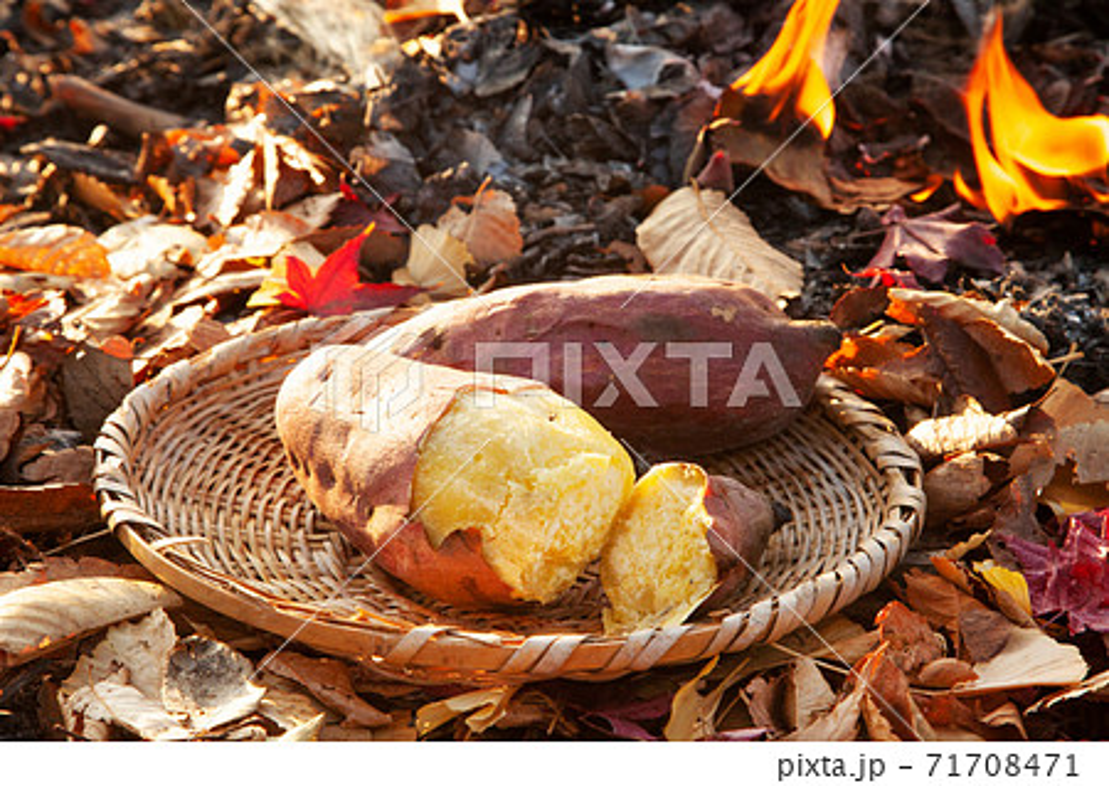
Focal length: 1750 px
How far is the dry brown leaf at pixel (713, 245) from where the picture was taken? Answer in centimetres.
About 83.6 cm.

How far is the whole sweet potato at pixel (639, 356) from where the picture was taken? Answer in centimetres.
About 69.5 cm.

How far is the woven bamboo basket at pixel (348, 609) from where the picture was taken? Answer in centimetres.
About 63.3 cm.

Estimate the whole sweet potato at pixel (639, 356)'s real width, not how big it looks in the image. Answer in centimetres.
About 6.6 cm.

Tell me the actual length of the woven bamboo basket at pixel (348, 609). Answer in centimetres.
About 30.6 cm.

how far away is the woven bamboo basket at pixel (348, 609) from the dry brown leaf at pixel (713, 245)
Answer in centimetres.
About 29.3 cm.

